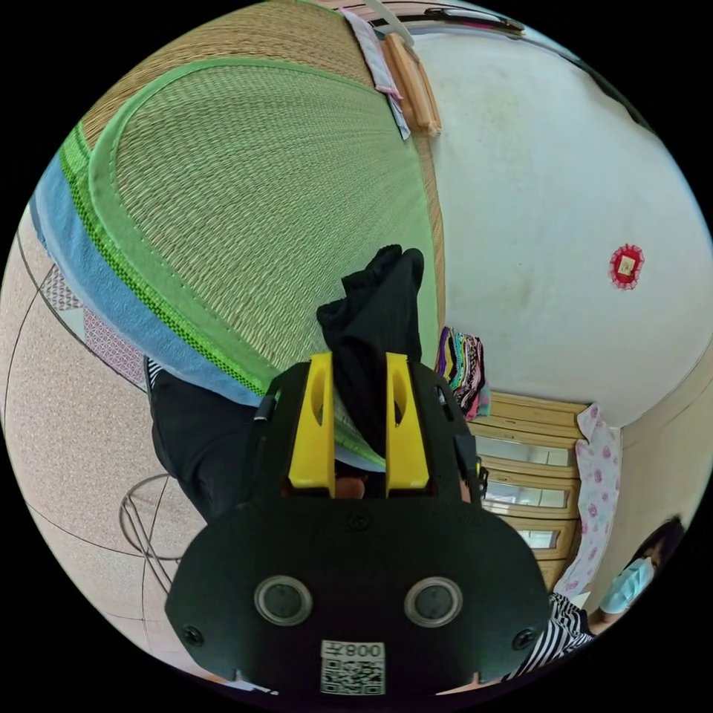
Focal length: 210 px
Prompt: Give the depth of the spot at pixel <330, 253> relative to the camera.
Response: 21.8 centimeters

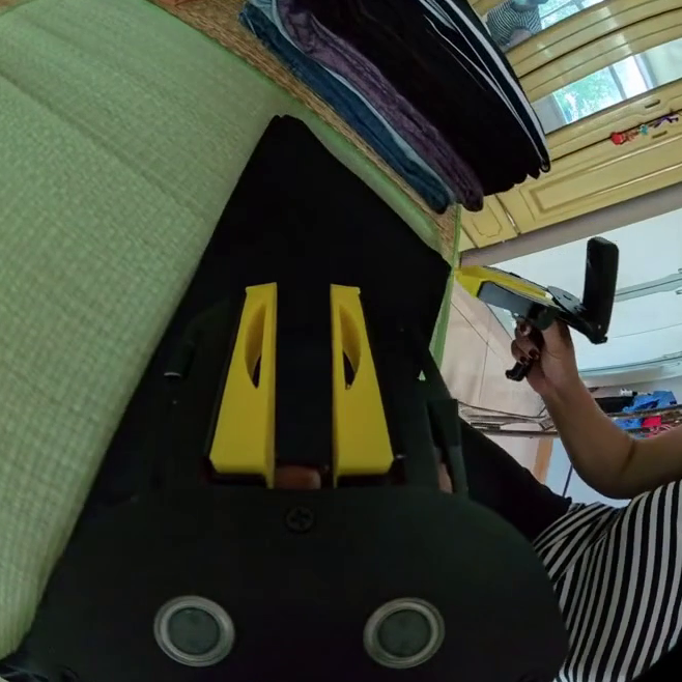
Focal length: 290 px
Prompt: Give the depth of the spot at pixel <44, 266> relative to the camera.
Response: 13.3 centimeters

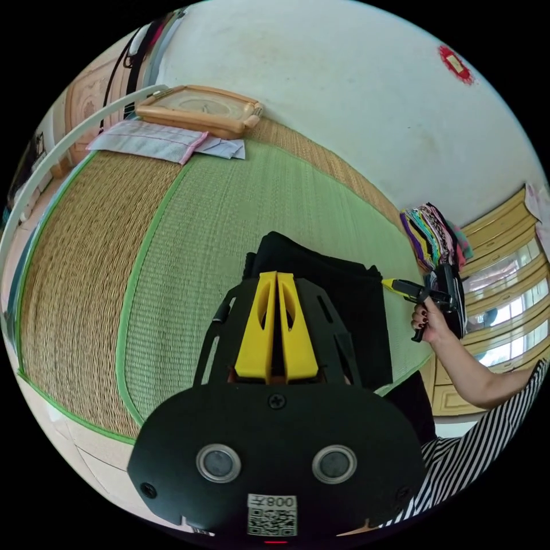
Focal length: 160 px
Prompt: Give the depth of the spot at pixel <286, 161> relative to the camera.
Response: 44.0 centimeters

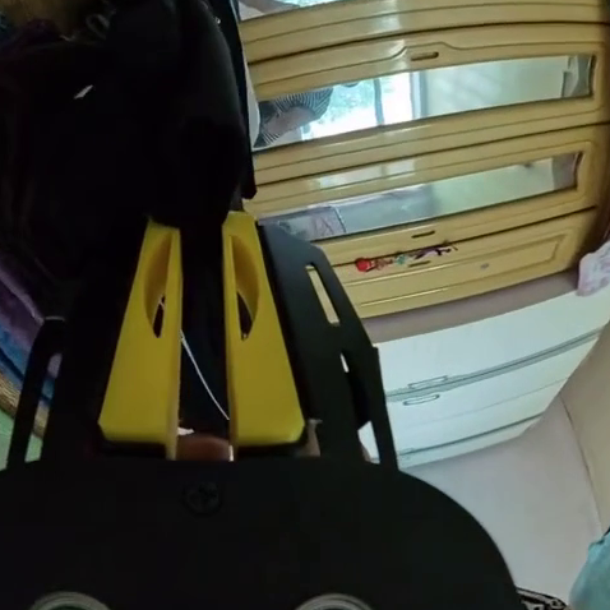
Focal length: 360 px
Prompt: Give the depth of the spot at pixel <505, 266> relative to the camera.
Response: 152.9 centimeters

